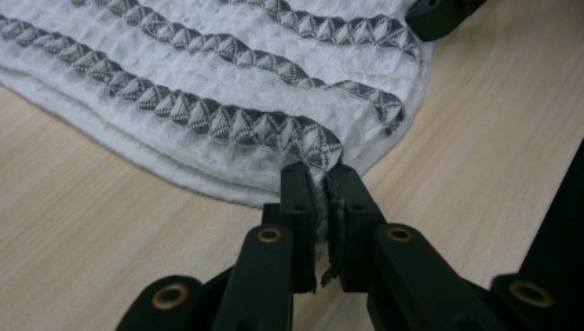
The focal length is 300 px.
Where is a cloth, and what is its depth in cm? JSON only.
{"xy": [226, 90], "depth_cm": 13.2}
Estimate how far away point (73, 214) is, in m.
0.118
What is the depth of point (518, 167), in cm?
11.6
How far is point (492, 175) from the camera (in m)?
0.115
